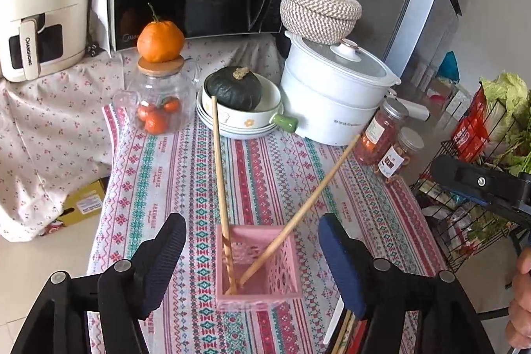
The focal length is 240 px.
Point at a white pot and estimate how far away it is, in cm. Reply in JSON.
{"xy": [327, 121], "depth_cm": 44.8}
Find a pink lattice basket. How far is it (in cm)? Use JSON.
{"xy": [275, 284], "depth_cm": 25.1}
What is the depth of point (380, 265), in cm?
7.2
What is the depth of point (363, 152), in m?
0.479
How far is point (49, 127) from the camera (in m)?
0.407
